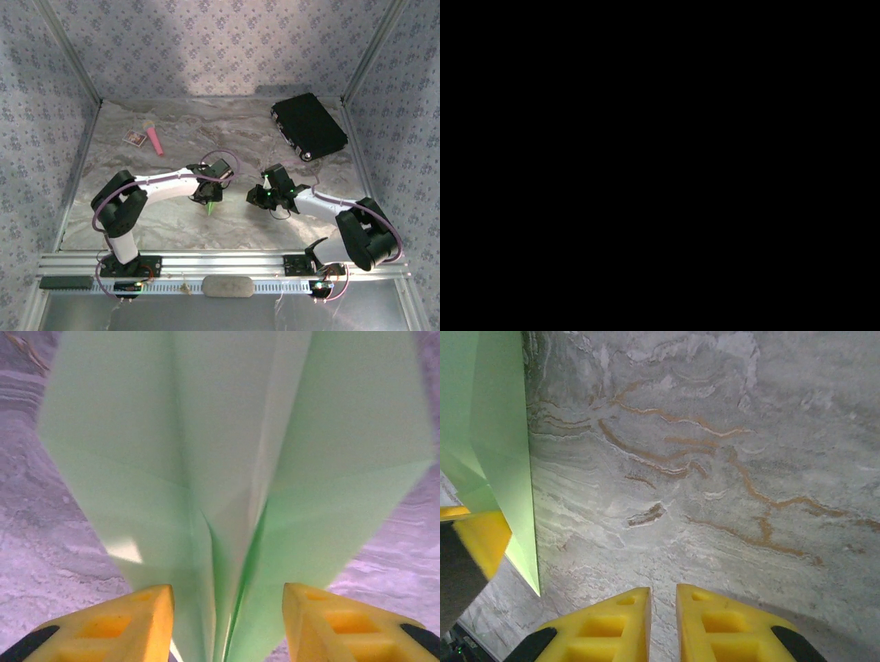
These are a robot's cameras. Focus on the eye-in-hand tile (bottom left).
Where along the depth axis is the plane at <233, 455>, counting from the camera?
10.2 centimeters
Could you tell me how far apart the plane at <233, 455> and pixel <214, 646> really are?
7.8 centimeters
Give an estimate of the distance between pixel <7, 571> and pixel <240, 548>.
9.4 centimeters
Depth estimate for pixel <6, 485>, please.
10.1 centimeters
How far away does pixel <89, 563> sit from the point where this was shot?
10.8 centimeters
